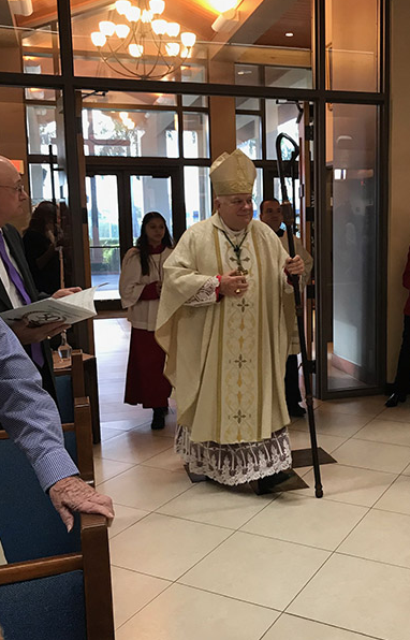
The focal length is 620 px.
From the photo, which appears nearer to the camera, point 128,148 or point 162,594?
point 162,594

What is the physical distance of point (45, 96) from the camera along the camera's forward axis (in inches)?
169

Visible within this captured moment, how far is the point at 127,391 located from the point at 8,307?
2574mm

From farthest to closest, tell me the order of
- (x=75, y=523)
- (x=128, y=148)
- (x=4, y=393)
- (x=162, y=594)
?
(x=128, y=148) → (x=162, y=594) → (x=75, y=523) → (x=4, y=393)

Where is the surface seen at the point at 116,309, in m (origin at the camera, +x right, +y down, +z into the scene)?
(-1.63, -0.19, 11.48)

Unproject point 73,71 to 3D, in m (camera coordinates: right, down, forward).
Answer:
(-0.88, -1.66, 4.17)

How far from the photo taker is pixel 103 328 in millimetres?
9565

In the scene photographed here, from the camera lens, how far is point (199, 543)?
277cm

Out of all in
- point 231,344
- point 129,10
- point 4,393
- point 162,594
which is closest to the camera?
point 4,393

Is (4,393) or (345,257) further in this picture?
(345,257)

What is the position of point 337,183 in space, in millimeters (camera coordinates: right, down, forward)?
(1077, -1112, 5068)

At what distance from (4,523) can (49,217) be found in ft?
10.1

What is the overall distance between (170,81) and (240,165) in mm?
1640

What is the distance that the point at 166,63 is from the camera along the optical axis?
4.45 metres

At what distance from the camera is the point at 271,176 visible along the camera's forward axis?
9.40m

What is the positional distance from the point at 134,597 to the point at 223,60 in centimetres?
371

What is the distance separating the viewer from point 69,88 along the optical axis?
13.6 ft

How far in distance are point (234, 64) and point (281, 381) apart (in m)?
2.58

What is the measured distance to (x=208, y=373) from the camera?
3.22 m

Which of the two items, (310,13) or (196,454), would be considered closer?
(196,454)

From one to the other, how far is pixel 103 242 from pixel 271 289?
815 centimetres

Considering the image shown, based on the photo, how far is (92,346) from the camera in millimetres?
4470

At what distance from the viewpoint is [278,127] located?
7.30 m
